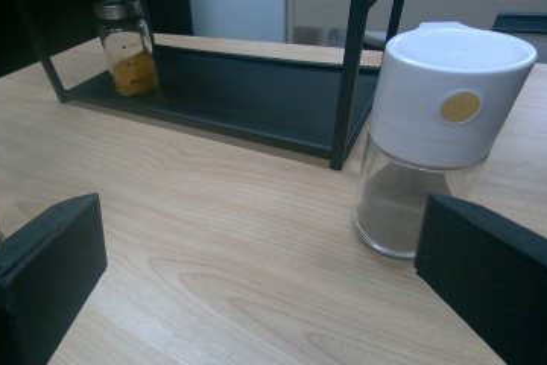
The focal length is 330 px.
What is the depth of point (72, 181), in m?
0.29
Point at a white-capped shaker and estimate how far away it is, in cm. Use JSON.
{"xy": [433, 130], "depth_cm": 13.6}
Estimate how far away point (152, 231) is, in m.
0.23
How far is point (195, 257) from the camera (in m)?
0.21
